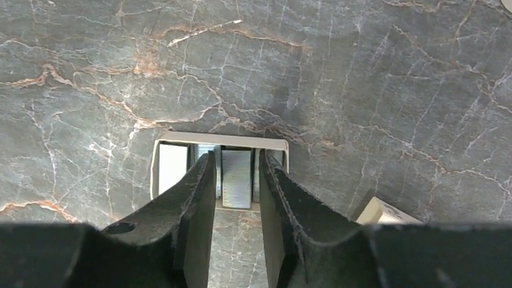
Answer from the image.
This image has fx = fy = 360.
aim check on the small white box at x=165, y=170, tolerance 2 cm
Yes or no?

no

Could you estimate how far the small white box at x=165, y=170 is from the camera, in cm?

about 16.0 cm

